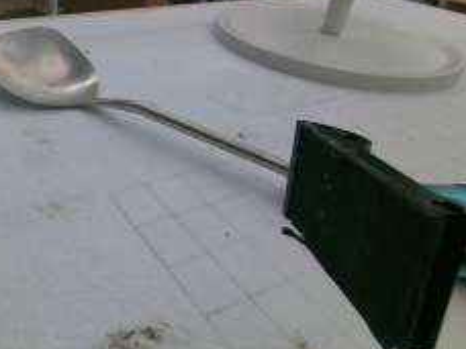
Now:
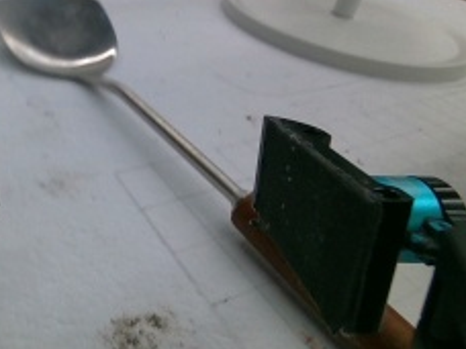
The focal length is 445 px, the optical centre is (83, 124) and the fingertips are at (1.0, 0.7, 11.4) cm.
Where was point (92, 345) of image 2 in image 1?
out of view
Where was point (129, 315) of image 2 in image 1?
[125, 328]
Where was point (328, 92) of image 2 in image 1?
[318, 107]
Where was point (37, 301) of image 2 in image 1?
[35, 318]
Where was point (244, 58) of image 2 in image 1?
[234, 78]
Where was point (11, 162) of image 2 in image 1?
[9, 188]
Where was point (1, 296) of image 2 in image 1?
out of view
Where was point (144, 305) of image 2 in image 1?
[138, 318]
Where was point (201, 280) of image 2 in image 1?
[194, 292]
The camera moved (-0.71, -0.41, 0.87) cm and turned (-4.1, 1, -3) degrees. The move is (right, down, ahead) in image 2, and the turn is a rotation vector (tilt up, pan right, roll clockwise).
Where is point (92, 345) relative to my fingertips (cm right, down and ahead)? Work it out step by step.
Match in image 1: out of view, so can't triangulate
Depth: about 13.3 cm
Right of the camera = (x - centre x) * depth / focal length = (92 - 83) * 13.3 / 445 = 0.3 cm
Down from the camera = (y - centre y) * depth / focal length = (345 - 124) * 13.3 / 445 = 6.6 cm
From the fingertips = (right, down, depth) - fingertips = (0.3, 6.6, 13.3) - (1.0, 0.7, 11.4) = (-0.7, 5.9, 1.9) cm
Between the fingers? no
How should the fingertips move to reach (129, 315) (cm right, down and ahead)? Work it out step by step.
Match in image 1: (125, 328)
Lens distortion: small
With the camera's turn undone = (125, 328) rotated by (4.1, -1, 3) degrees = (106, 292)
Parallax in x = 106 - 129 = -23 px
Pixels from centre = 106 - 83 = 23 px
Depth = (focal length * move right - pixels from centre * move ahead) / parallax = (445 * (-0.71) - 23 * 0.87) / (-23) = (-315.95 - 20.01) / (-23) = -335.96 / (-23) = 14.6 cm
Right of the camera = (x - centre x) * depth / focal length = (129 - 83) * 14.6 / 445 = 1.5 cm
Down from the camera = (y - centre y) * depth / focal length = (315 - 124) * 14.6 / 445 = 6.3 cm
From the fingertips = (right, down, depth) - fingertips = (1.5, 6.3, 14.6) - (1.0, 0.7, 11.4) = (0.5, 5.6, 3.2) cm
Between the fingers? no
